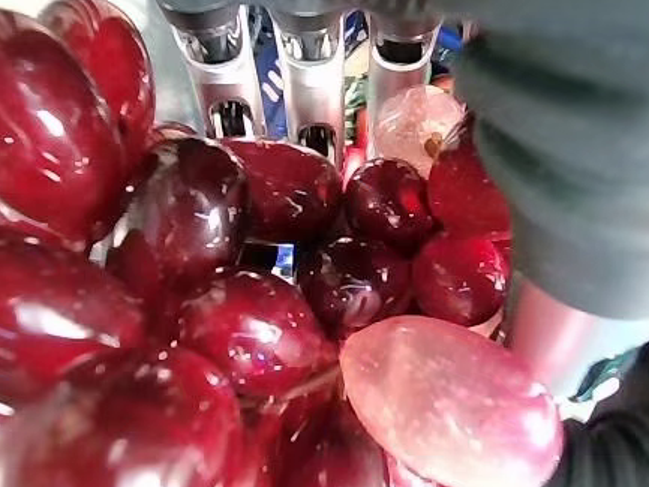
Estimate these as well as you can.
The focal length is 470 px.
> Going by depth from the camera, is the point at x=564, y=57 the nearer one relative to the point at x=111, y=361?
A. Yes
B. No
A
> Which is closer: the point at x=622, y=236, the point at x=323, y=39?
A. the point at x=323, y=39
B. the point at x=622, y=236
B
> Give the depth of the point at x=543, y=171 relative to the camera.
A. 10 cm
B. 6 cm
B
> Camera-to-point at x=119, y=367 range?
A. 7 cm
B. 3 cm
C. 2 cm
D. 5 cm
A
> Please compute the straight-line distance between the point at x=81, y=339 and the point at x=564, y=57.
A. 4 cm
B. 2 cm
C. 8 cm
C
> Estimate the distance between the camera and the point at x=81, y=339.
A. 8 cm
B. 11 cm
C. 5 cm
A
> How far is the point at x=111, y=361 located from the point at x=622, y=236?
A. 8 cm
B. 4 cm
A
